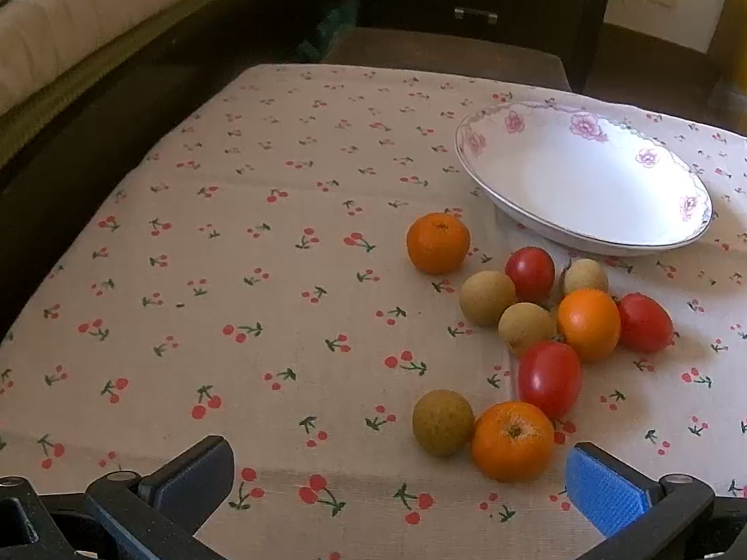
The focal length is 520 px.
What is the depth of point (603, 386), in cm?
24.4
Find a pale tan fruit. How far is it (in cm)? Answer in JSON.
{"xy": [526, 323], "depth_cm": 23.8}
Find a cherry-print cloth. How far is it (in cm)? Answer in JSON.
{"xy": [245, 294], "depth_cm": 26.0}
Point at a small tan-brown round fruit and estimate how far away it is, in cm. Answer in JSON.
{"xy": [441, 416], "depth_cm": 20.4}
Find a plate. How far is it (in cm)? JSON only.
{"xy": [571, 173], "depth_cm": 36.3}
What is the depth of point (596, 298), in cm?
24.2
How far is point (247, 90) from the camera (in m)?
0.44
